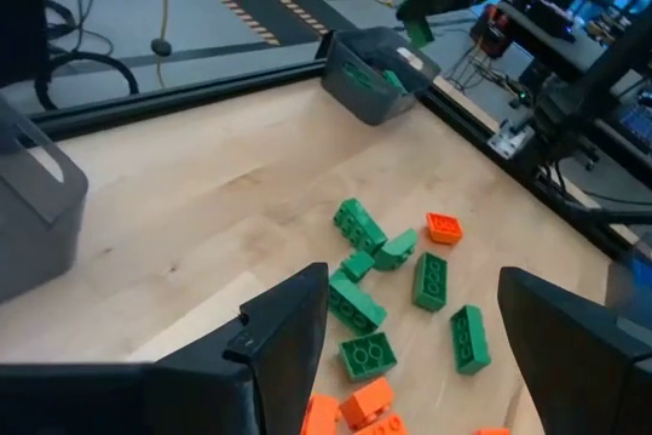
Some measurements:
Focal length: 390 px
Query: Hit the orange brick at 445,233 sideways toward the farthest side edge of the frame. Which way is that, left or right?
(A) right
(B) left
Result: B
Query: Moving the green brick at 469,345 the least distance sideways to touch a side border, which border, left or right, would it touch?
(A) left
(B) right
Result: B
